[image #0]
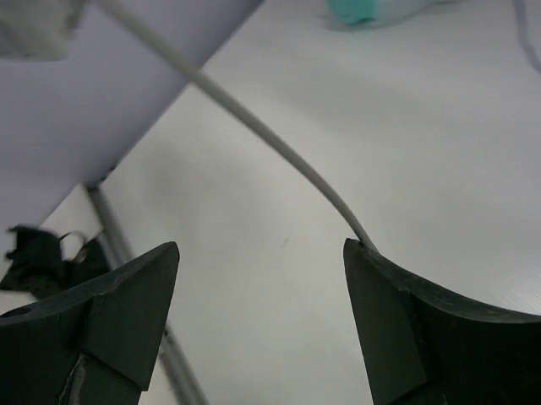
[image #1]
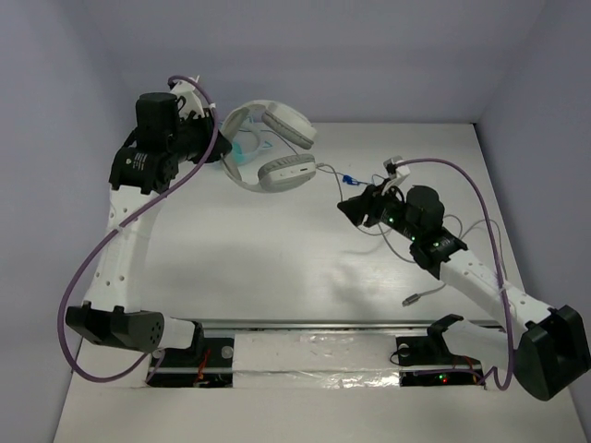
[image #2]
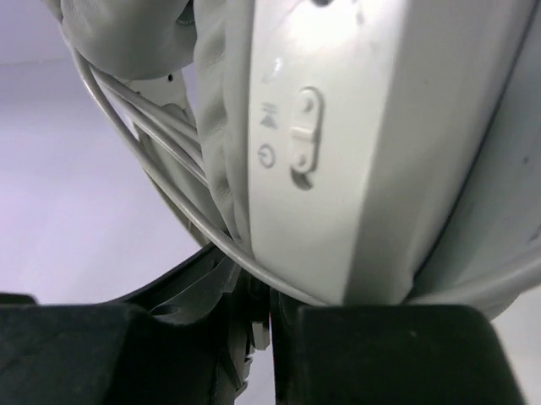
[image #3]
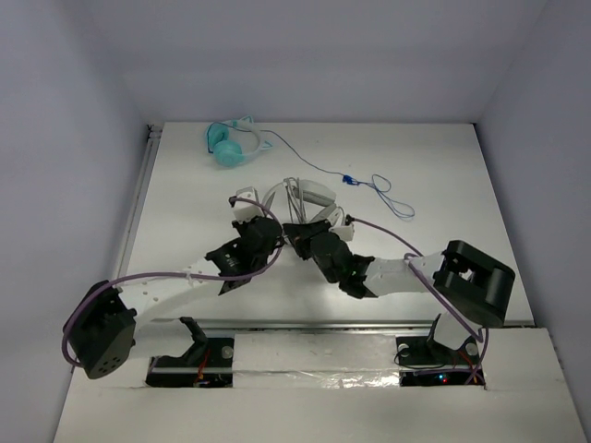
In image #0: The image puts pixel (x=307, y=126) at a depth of 18.4 inches.
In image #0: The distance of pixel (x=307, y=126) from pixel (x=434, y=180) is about 7.6 inches.
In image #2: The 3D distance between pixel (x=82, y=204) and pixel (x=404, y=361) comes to 27.9 inches.
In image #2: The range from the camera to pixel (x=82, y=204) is 24.9 inches.
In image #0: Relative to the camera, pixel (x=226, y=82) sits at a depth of 24.3 inches.
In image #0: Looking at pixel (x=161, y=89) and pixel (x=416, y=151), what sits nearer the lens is pixel (x=416, y=151).
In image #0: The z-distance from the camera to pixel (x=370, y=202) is 14.6 inches.
